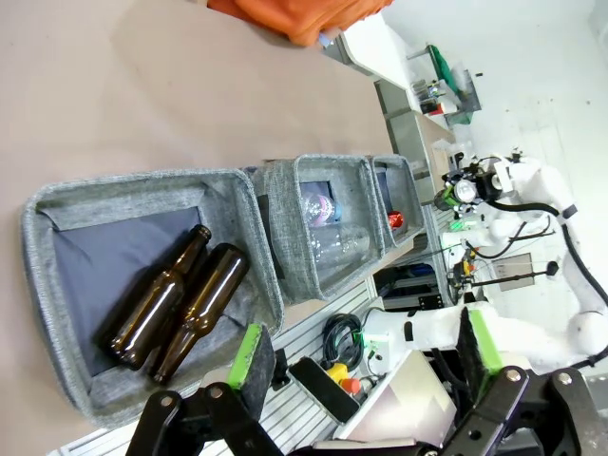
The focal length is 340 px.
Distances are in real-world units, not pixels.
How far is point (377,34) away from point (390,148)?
~0.635 m

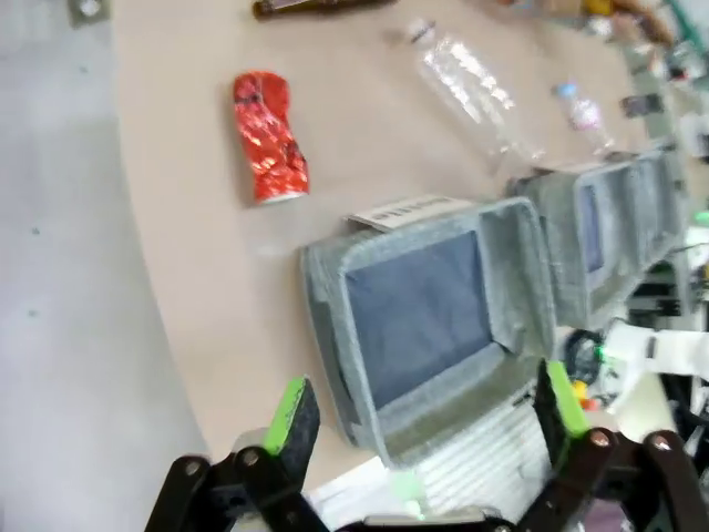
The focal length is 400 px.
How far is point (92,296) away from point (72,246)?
~0.160 m

